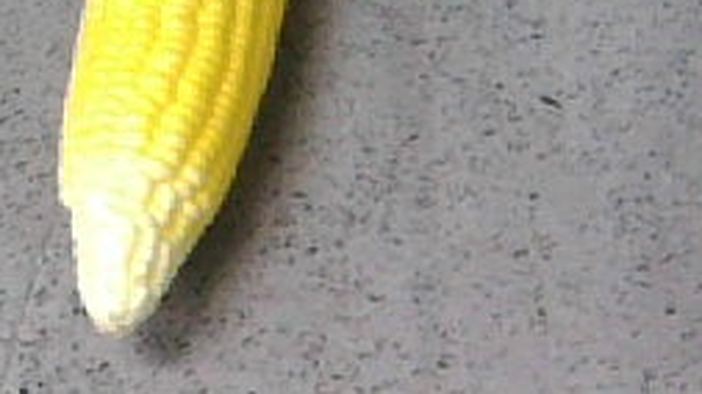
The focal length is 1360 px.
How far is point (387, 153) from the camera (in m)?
0.353
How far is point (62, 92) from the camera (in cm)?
36.9
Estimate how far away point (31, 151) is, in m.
0.358
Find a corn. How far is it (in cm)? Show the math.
Location: (181, 15)
Edges: (85, 16), (270, 62)
Size in the image = √((270 - 85)² + (62 - 16)²) = 191 px
Physical size ≈ 4.5 cm
Distance from the camera = focal length × physical size / size in the image = 1360 × 4.5 / 191 = 32.0 cm
